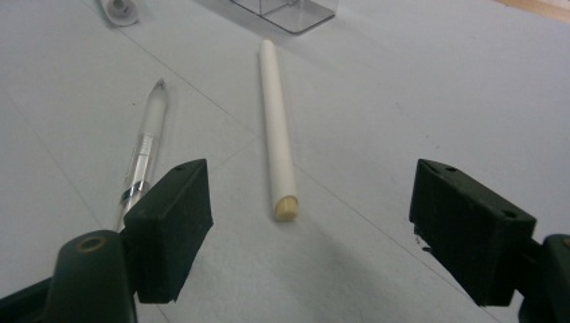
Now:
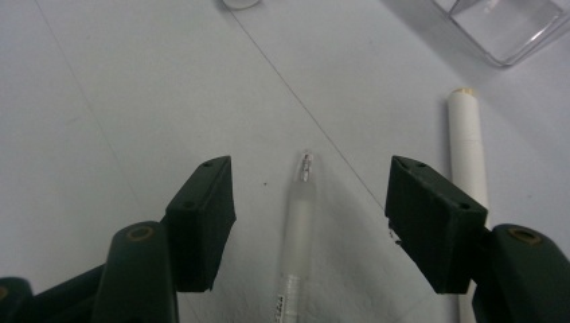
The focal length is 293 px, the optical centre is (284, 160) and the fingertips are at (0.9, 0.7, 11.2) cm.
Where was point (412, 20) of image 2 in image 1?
[239, 21]
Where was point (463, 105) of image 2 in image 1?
[264, 46]
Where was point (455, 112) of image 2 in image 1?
[261, 51]
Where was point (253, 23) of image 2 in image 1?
[133, 32]
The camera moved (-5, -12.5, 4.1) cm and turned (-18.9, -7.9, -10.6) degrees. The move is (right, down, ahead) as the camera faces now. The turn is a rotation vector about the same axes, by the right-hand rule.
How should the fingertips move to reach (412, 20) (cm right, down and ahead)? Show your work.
In image 1: (239, 21)
Lens distortion: small
Corrected for the turn = (239, 21) rotated by (18.9, 7.9, 10.6) degrees = (317, -128)
Disparity in y = -128 - 20 = -148 px
Pixels from centre = -128 - 160 = -288 px
Depth = (focal length × move down - pixels from centre × move ahead) / disparity = (293 × (-12.5) - (-288) × 4.1) / (-148) = (-3662.5 - (-1180.8)) / (-148) = -2481.7 / (-148) = 16.8 cm
Right of the camera = (x - centre x) × depth / focal length = (412 - 284) × 16.8 / 293 = 7.3 cm
Down from the camera = (y - centre y) × depth / focal length = (20 - 160) × 16.8 / 293 = -8.0 cm
Offset = (right, down, depth) - fingertips = (7.3, -8.0, 16.8) - (0.9, 0.7, 11.2) = (6.4, -8.7, 5.6) cm
Between the fingers? no
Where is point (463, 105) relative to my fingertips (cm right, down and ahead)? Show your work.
In image 1: (264, 46)
Lens distortion: small
Corrected for the turn = (264, 46) rotated by (18.9, 7.9, 10.6) degrees = (341, -86)
Disparity in y = -86 - 105 = -191 px
Pixels from centre = -86 - 160 = -246 px
Depth = (focal length × move down - pixels from centre × move ahead) / disparity = (293 × (-12.5) - (-246) × 4.1) / (-191) = (-3662.5 - (-1008.6)) / (-191) = -2653.9 / (-191) = 13.9 cm
Right of the camera = (x - centre x) × depth / focal length = (463 - 284) × 13.9 / 293 = 8.5 cm
Down from the camera = (y - centre y) × depth / focal length = (105 - 160) × 13.9 / 293 = -2.6 cm
Offset = (right, down, depth) - fingertips = (8.5, -2.6, 13.9) - (0.9, 0.7, 11.2) = (7.6, -3.3, 2.7) cm
Between the fingers? no
